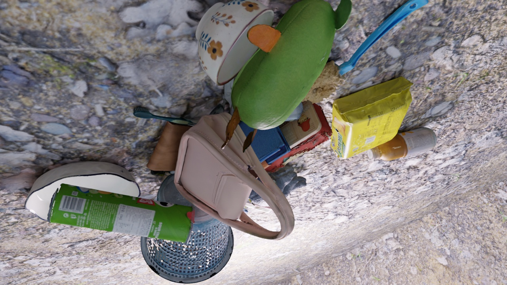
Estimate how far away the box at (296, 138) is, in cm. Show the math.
Edges: (261, 163), (328, 123)
True size parallel to the image plane ≈ 15.8 cm
Size in pixels = √((328 − 261)² + (163 − 123)²) = 78 px
Focal length ≈ 360 px
Distance = focal length × true size ÷ size in pixels = 360 × 15.8 ÷ 78 = 72.9 cm
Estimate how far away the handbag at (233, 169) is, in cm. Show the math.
Edges: (201, 117), (280, 239)
True size parallel to the image plane ≈ 25.1 cm
Size in pixels = √((280 − 201)² + (239 − 117)²) = 145 px
Distance = focal length × true size ÷ size in pixels = 360 × 25.1 ÷ 145 = 62.3 cm
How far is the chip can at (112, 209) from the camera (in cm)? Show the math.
Edges: (51, 201), (191, 225)
True size parallel to the image plane ≈ 25.3 cm
Size in pixels = √((191 − 51)² + (225 − 201)²) = 142 px
Distance = focal length × true size ÷ size in pixels = 360 × 25.3 ÷ 142 = 64.1 cm
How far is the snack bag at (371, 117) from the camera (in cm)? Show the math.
Edges: (331, 130), (411, 100)
True size parallel to the image plane ≈ 19.3 cm
Size in pixels = √((411 − 331)² + (130 − 100)²) = 85 px
Distance = focal length × true size ÷ size in pixels = 360 × 19.3 ÷ 85 = 81.7 cm
